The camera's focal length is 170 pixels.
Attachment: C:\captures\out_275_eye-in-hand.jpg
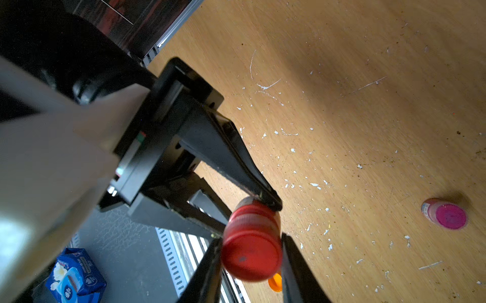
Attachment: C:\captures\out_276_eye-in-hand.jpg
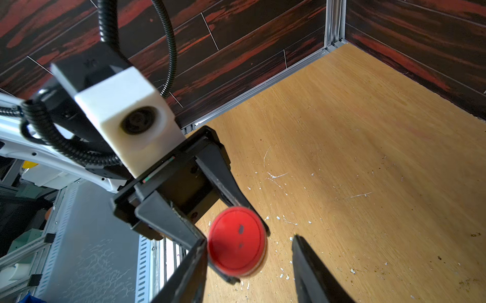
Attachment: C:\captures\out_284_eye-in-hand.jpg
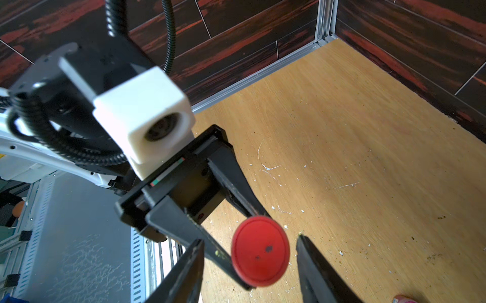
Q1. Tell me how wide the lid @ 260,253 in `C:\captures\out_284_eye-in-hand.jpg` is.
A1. approximately 0.033 m

